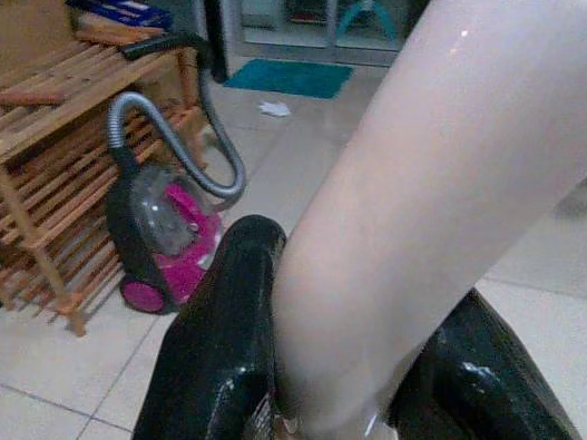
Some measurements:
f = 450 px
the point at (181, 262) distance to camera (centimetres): 87.8
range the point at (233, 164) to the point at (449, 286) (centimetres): 125.8
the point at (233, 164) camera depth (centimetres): 129.1
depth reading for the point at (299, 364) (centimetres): 6.7
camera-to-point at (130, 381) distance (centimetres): 84.3
